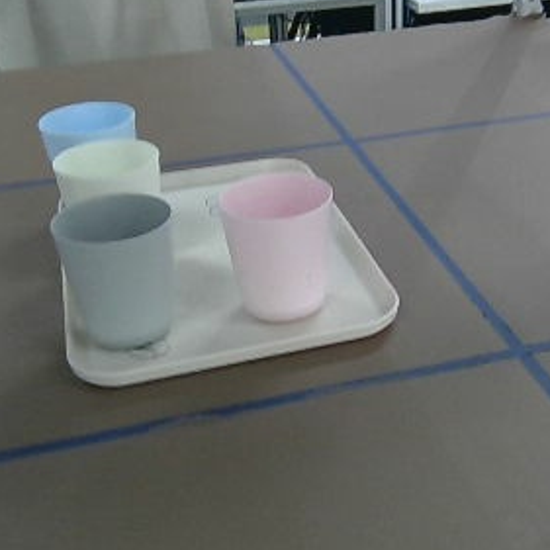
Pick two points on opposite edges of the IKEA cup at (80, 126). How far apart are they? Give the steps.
Actual span ≈ 7.8 cm
Edges: (41, 137), (133, 112)
Span in the image = √((133 - 41)² + (137 - 112)²) = 95 px
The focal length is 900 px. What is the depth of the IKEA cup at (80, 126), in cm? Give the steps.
Depth = focal length · actual span / span in the image = 900 · 7.8 / 95 = 73.9 cm
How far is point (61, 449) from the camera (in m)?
0.511
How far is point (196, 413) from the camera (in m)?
0.537
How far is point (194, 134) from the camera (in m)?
0.955
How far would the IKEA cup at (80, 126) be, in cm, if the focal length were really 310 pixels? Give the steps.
Depth = focal length · actual span / span in the image = 310 · 7.8 / 95 = 25.5 cm
